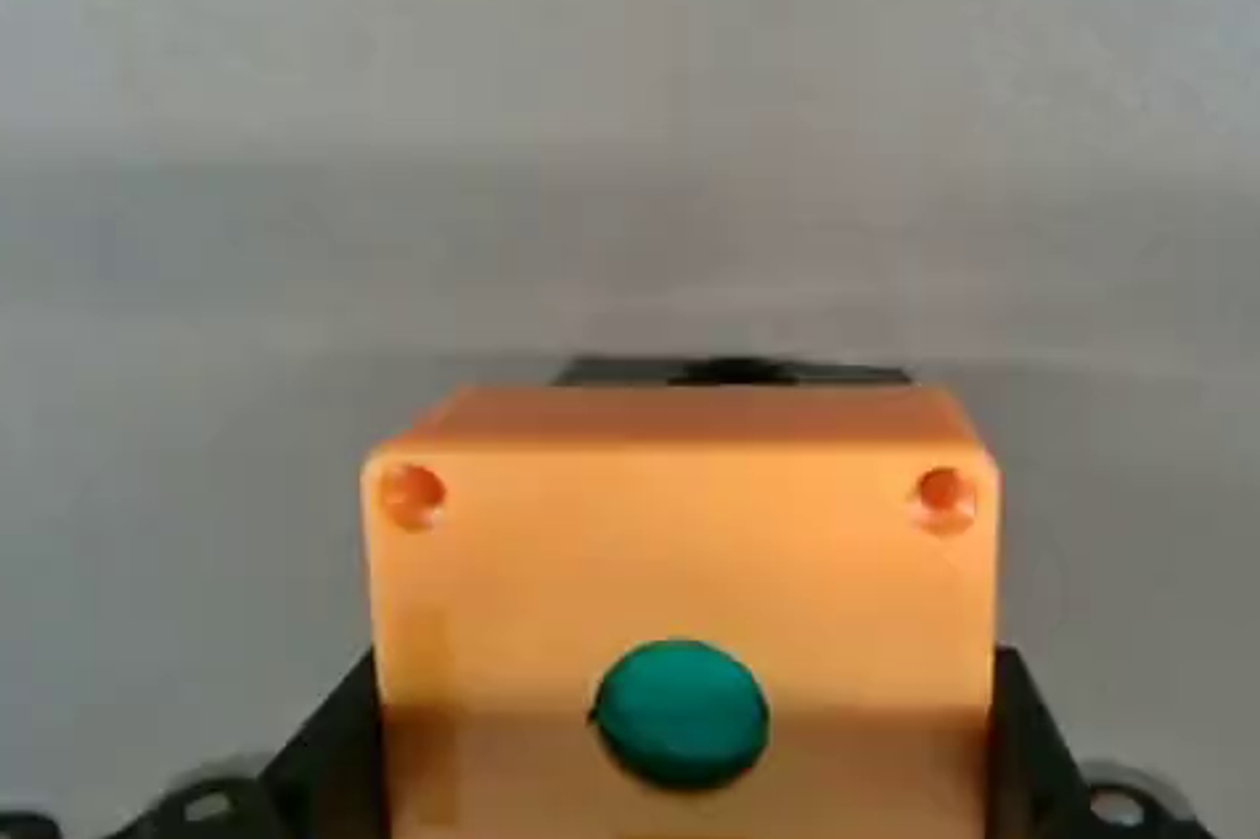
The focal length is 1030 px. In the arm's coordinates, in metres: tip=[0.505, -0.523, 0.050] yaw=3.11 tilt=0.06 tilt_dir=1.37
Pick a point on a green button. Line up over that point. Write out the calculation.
Green button: pixel (678, 707)
Going straight down, the gripper lands at: (702, 670)
Error right in the image ≈ -0.001 m
Error up in the image ≈ 0.009 m (measured in the arm's xy plane; from this camera angle, the point appears below the landing spot)
Image right, in the arm's axes = (cos(yaw), sin(yaw)) = (cos(3.11), sin(3.11)) = (-1.000, 0.032)
Image up, in the arm's axes = (-sin(yaw), cos(yaw)) = (-0.032, -1.000)
Move = error right * image right + error up * image up = -0.001 * (-1.000, 0.032) + 0.009 * (-0.032, -1.000) = (0.001, -0.009) m
Goal = tip + move = (0.505, -0.523) + (0.001, -0.009) = (0.506, -0.532) m
Length of the move = sqrt(0.001^2 + (-0.009)^2) = 0.009 m
Lined up already (within 0.02 m)? 0.009 < 0.02, so yes
